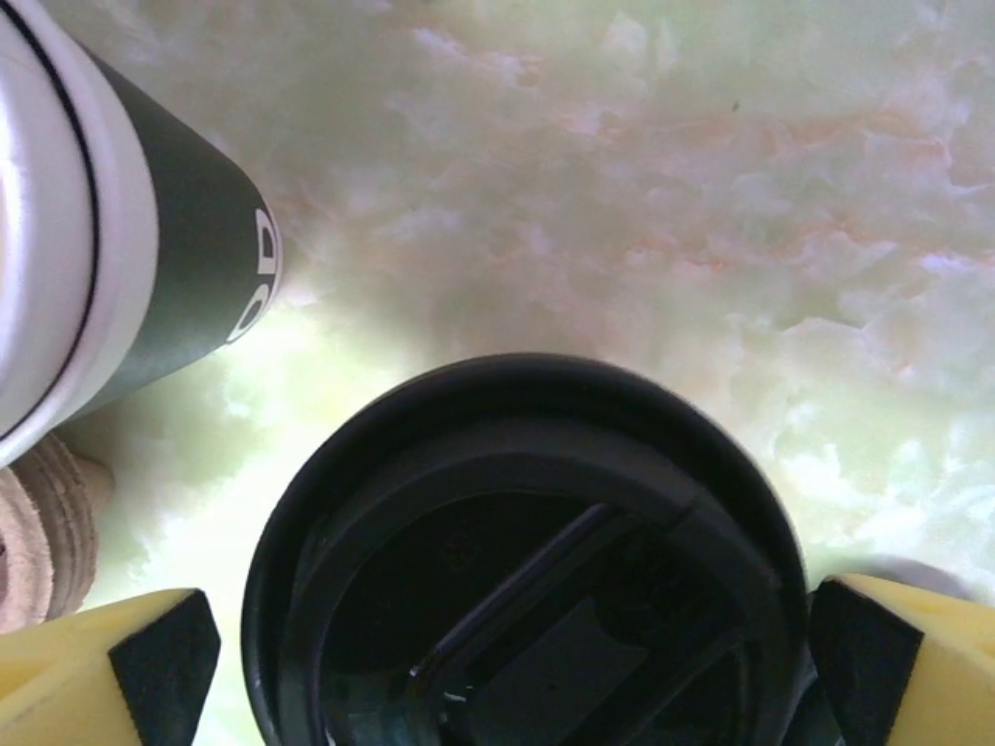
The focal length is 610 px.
Q1. If the photo were rotated 180 degrees, would the cup be to the left or right of the lid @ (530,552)?
A1. right

Q2. Compared with the spot now at the image centre, does the cup slip out of the picture earlier or later when the camera turns left?
A2. later

